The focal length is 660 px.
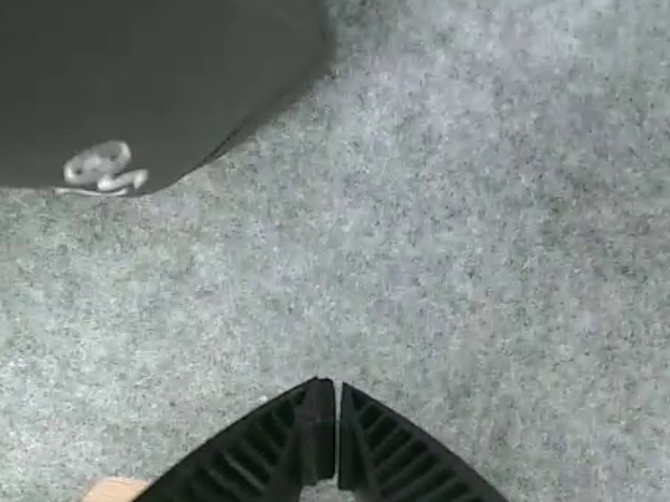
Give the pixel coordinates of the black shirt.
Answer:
[85,56]

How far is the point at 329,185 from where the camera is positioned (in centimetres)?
23.3

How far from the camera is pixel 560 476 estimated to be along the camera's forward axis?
246mm

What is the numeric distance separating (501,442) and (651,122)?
0.127 m

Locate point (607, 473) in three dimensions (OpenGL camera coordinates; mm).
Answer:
(105, -86, -245)

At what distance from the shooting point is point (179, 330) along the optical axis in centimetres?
24.1

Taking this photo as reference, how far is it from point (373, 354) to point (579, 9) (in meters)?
0.138

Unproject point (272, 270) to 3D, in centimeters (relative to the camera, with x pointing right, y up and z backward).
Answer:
(-2.2, -0.7, -23.7)

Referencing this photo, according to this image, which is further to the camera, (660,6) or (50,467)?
(50,467)

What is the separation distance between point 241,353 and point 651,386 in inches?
6.07

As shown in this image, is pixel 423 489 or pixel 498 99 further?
pixel 498 99

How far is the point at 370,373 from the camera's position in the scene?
24.0 cm

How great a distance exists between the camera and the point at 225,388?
24.3 cm

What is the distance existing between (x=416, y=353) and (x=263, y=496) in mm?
148

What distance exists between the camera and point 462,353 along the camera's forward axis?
0.239 metres

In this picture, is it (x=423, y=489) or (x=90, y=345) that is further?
(x=90, y=345)

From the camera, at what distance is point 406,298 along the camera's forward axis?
23.7cm

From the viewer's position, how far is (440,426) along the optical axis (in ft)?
0.791
